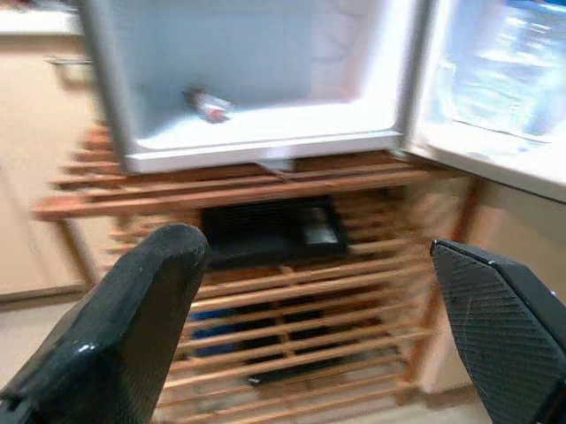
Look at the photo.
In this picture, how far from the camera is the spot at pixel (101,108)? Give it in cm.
Approximately 41.4 cm
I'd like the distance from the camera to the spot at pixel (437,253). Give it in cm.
Approximately 10.1 cm
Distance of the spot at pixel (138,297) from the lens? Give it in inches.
Approximately 2.5 in
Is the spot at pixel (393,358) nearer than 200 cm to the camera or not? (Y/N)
Y
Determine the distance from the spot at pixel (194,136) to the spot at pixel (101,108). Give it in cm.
Approximately 11.4 cm
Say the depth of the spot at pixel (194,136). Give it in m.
Approximately 0.476 m
